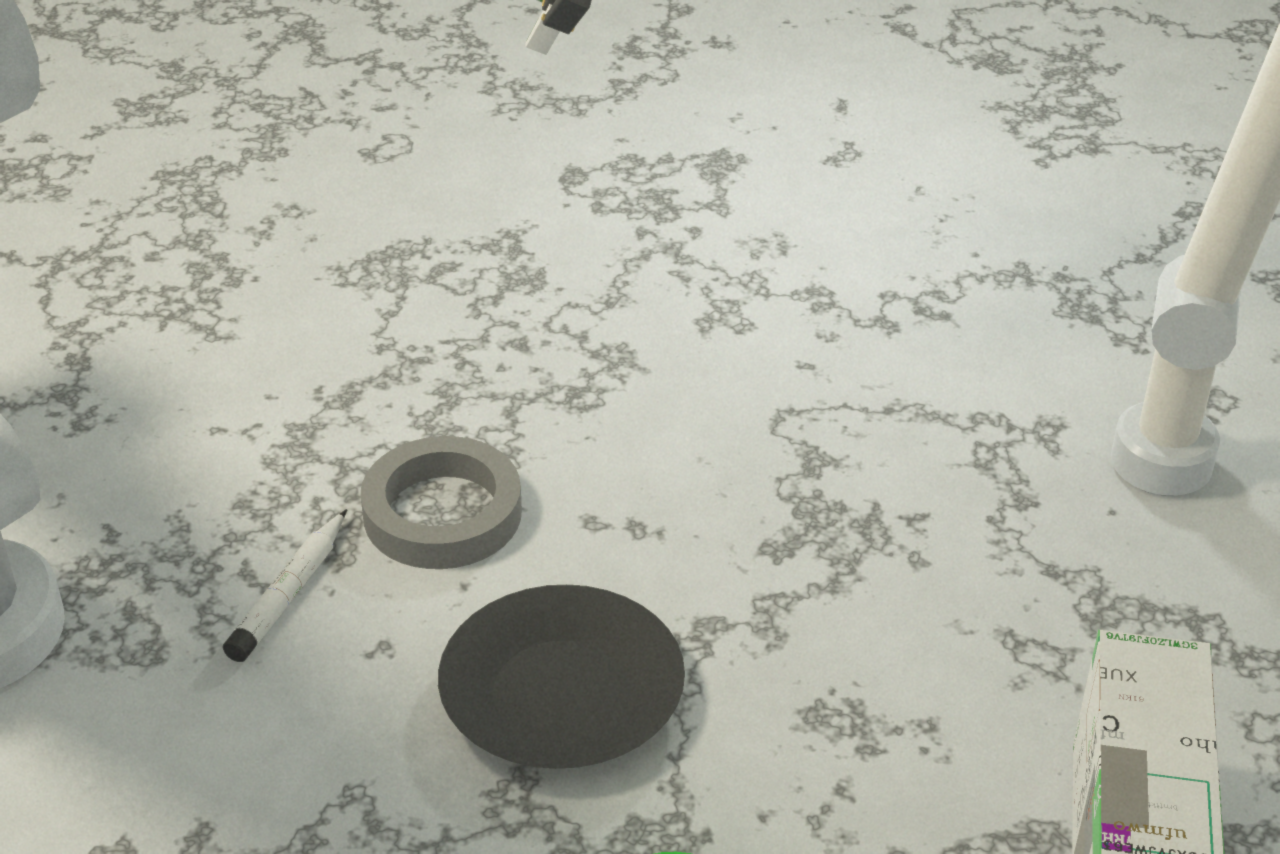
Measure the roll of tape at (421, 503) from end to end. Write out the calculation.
Real span ≈ 10.7 cm
Opposite edges: (362, 507), (520, 497)
Apparent span = √((520 − 362)² + (507 − 497)²) = 158 px
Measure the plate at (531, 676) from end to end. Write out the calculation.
Real span ≈ 15.3 cm
Opposite edges: (438, 676), (684, 676)
Apparent span = 684 − 438 = 246 px
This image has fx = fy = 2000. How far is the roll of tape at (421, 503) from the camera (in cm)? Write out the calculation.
Distance = focal length × real span / apparent span = 2000 × 10.7 / 158 = 135.4 cm
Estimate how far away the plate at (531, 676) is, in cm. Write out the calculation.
Distance = focal length × real span / apparent span = 2000 × 15.3 / 246 = 124.4 cm
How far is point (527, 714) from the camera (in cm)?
124.3
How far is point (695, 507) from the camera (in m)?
1.393
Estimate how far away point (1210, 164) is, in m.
1.725
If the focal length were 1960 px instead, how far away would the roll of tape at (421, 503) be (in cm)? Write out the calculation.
Distance = focal length × real span / apparent span = 1960 × 10.7 / 158 = 132.7 cm
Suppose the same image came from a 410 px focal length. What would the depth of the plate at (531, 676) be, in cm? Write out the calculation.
Distance = focal length × real span / apparent span = 410 × 15.3 / 246 = 25.5 cm
